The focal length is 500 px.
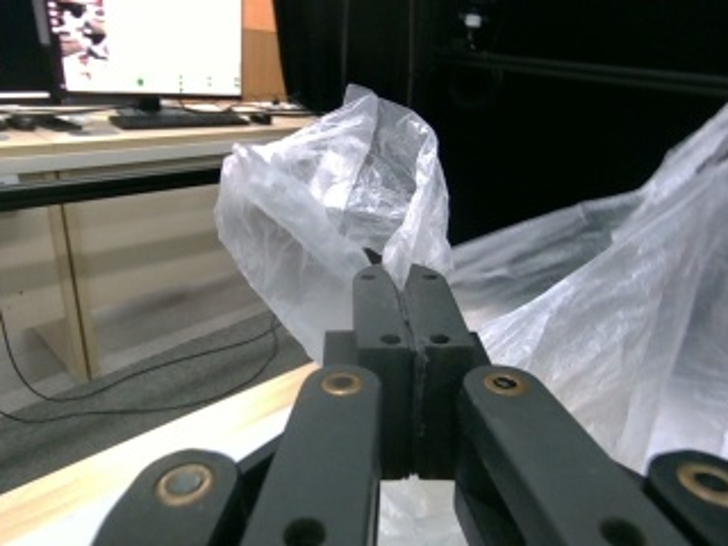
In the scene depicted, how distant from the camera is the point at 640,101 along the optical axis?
1.159m

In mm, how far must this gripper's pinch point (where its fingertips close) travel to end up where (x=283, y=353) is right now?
1685

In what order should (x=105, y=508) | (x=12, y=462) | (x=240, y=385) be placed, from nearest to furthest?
(x=105, y=508)
(x=12, y=462)
(x=240, y=385)

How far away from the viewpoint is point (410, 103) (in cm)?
148.4

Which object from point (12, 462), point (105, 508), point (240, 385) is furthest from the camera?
point (240, 385)

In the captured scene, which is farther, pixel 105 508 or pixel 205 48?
pixel 205 48

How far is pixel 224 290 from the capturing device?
6.863 feet

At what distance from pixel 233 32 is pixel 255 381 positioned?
1.195m

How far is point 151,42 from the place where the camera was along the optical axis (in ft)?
5.034

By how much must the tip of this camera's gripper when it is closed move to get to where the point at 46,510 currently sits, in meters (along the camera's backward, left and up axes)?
(-0.279, 0.266, -0.187)

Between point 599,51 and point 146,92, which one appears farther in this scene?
point 146,92

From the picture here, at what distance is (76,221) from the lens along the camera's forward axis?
1327mm

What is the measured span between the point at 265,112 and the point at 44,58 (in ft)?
2.426

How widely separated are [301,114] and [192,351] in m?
0.999

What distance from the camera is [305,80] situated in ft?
6.855

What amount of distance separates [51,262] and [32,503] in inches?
43.12

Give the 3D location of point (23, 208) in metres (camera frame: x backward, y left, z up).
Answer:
(-0.861, 0.611, 0.117)

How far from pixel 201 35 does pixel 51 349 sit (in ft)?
3.811

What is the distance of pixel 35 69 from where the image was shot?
4.609 feet

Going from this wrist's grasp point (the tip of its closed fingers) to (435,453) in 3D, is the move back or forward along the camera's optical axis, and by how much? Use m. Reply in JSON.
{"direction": "back", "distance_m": 0.033}

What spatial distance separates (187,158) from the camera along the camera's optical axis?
4.693 ft

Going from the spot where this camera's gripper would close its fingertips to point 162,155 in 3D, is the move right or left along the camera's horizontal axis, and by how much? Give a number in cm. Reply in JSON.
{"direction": "left", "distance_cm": 56.5}

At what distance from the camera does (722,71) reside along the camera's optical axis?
1.060m

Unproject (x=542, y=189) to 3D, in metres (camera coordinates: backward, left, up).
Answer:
(-1.389, -0.496, 0.231)

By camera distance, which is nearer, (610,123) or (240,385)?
(610,123)

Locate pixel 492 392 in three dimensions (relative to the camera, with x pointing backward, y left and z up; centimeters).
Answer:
(-7.0, -1.8, -1.7)
